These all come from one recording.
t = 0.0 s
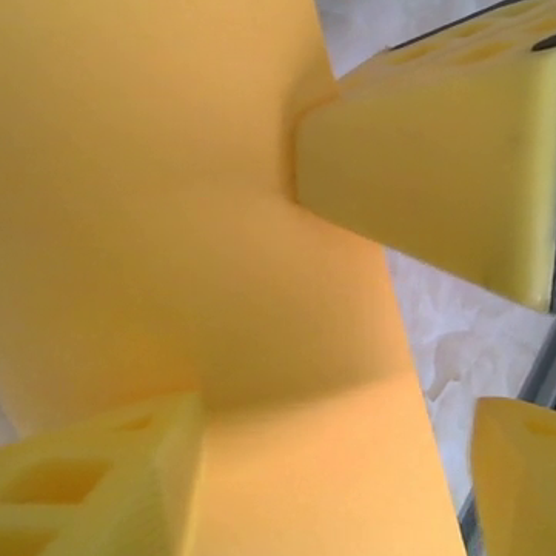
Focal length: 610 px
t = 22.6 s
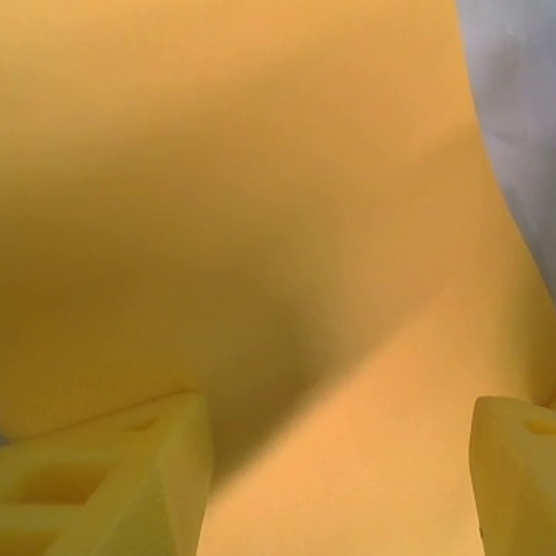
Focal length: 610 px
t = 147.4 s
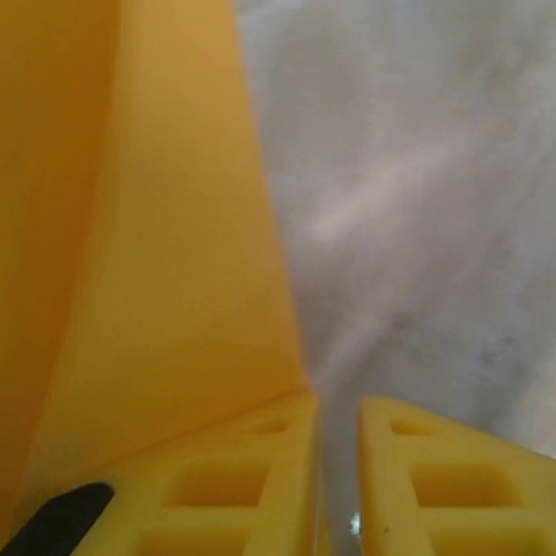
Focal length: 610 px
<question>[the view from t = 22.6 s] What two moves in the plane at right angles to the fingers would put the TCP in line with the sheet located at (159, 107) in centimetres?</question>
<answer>2.7 cm left, 4.5 cm up</answer>
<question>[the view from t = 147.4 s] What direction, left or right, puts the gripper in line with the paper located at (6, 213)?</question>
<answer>left</answer>
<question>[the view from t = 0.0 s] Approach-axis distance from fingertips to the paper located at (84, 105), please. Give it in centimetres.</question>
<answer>approx. 1.0 cm</answer>
